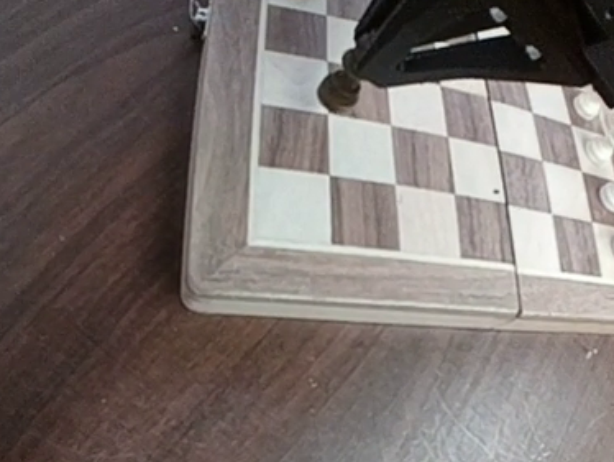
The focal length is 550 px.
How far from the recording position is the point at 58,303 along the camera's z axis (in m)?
0.20

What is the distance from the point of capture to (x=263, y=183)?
0.22m

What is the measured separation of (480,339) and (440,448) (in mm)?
56

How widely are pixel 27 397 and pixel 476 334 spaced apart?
19.9cm

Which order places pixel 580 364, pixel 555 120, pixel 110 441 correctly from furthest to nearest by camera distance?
pixel 555 120 → pixel 580 364 → pixel 110 441

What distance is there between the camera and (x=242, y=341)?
217 mm

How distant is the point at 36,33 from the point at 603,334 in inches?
13.30

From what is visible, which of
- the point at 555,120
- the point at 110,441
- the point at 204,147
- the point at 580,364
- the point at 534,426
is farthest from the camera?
the point at 555,120

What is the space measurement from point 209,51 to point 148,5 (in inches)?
2.48

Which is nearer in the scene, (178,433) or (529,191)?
(178,433)

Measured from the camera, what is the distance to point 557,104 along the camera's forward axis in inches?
11.51

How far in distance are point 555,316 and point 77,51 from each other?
0.26 metres

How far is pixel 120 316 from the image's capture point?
0.21 metres

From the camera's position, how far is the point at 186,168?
0.24m

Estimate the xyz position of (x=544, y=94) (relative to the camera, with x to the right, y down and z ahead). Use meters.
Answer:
(0.134, -0.081, 0.292)

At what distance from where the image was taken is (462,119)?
262mm

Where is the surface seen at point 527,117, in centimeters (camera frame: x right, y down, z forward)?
(11.7, -6.4, 27.9)

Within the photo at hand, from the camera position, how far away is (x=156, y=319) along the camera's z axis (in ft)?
0.69

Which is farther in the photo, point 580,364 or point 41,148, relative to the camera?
point 580,364

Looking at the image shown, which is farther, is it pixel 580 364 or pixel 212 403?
pixel 580 364

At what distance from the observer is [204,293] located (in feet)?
0.64

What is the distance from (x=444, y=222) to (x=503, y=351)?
0.236 feet

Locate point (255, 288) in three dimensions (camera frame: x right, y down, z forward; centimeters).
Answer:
(-1.9, 2.1, 20.1)
